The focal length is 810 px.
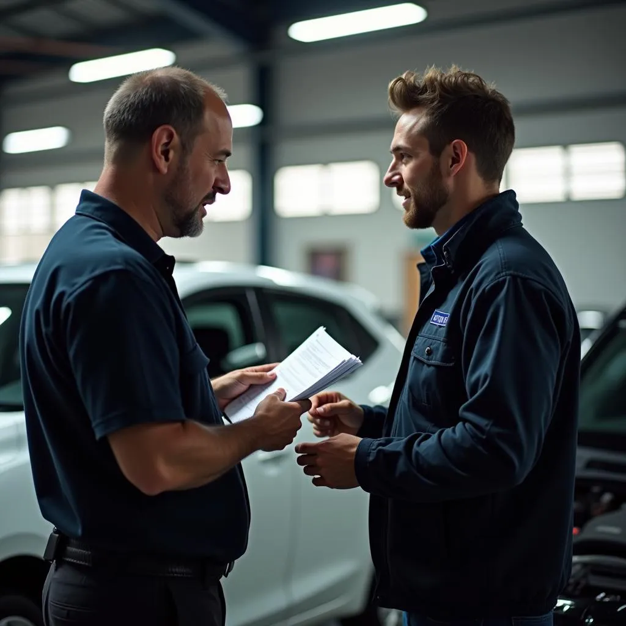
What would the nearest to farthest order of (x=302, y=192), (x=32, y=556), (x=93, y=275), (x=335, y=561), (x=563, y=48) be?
(x=93, y=275)
(x=32, y=556)
(x=335, y=561)
(x=563, y=48)
(x=302, y=192)

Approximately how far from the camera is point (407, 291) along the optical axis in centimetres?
1355

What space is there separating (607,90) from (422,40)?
117 inches

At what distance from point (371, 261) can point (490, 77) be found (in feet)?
11.9

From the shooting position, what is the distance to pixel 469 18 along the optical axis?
11609mm

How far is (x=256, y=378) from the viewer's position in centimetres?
194

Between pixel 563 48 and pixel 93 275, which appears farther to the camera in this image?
pixel 563 48

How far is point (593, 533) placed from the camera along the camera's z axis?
2.13m

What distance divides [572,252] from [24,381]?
11539mm

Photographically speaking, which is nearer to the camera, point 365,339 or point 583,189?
point 365,339

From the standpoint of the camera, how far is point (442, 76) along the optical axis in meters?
1.71

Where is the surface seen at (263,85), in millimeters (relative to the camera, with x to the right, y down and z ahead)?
(-844, -3904, 13883)

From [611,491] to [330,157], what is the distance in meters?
12.0

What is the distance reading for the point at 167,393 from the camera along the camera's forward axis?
1359 millimetres

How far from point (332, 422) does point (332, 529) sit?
1446 mm

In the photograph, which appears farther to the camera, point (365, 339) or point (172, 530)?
point (365, 339)

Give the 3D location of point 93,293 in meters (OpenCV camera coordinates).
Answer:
(-0.36, -0.03, 1.34)

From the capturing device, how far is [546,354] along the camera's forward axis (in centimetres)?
145

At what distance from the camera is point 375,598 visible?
170 centimetres

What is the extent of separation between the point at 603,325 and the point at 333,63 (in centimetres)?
1168

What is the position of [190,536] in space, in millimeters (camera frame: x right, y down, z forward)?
(-230, 418, 1517)

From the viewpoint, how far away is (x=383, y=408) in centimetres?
207

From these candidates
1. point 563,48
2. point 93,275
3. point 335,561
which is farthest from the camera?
point 563,48
